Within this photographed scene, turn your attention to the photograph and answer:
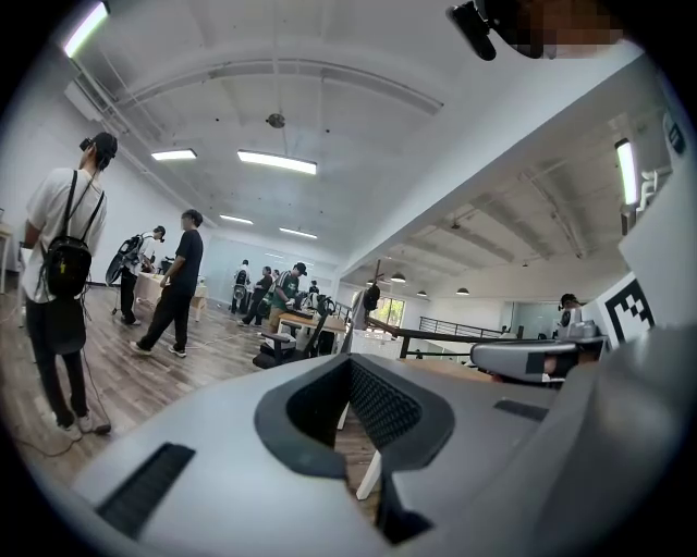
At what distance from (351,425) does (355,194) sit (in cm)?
431.1

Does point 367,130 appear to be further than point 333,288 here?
No

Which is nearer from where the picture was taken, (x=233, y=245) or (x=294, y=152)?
(x=294, y=152)

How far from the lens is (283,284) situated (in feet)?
8.42

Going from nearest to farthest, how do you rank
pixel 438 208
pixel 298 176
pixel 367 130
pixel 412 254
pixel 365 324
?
pixel 438 208
pixel 365 324
pixel 367 130
pixel 298 176
pixel 412 254

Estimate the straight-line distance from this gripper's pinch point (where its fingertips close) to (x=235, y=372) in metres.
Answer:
2.30

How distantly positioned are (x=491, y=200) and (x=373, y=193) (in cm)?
257.6

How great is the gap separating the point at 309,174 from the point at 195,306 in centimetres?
372.9

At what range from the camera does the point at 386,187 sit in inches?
123.27

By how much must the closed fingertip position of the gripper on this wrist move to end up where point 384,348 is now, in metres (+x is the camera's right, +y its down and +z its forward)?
(0.266, 0.485, 1.018)

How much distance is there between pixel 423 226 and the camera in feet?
5.57

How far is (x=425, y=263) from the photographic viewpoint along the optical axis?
6224 millimetres

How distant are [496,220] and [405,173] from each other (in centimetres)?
255.8

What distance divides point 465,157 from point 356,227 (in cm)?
455.9

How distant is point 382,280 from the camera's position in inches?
264.34

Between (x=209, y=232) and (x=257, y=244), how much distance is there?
6.499ft

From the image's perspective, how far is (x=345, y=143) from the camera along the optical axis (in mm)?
2334

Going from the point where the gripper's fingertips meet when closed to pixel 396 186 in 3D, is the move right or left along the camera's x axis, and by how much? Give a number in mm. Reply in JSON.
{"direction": "right", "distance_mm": 788}

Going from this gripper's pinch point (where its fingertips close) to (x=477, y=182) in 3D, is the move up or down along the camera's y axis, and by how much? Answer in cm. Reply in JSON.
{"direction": "up", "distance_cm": 71.8}

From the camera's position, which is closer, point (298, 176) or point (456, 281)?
point (298, 176)

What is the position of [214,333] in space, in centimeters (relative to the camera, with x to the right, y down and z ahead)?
(-243.9, 106.1, 241.9)

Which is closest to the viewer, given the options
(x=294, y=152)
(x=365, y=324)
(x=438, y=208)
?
(x=438, y=208)

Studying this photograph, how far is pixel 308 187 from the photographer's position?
384.1 centimetres

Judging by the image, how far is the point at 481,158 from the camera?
0.77m

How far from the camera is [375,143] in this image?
7.328 feet

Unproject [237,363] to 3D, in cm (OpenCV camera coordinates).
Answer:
(-147.0, 119.0, 180.4)

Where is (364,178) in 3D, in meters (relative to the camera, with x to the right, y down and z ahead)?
(0.356, -2.067, 3.191)
